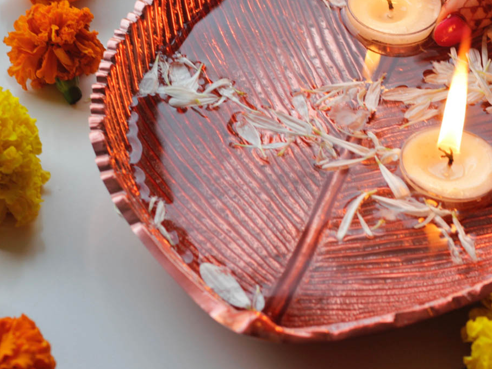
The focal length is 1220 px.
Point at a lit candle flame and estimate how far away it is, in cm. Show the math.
Pixel: (456, 103)
Endpoints: (448, 151), (469, 33)
Size in pixels = √((469 - 448)² + (151 - 33)²) = 120 px
Real size ≈ 4.5 cm
Distance from the camera = focal length · real size / size in pixels = 1220 · 4.5 / 120 = 45.8 cm
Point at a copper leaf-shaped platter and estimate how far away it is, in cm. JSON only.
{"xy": [290, 187], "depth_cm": 45.4}
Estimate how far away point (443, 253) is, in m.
0.433
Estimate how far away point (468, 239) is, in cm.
43.7
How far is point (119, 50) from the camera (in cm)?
47.2
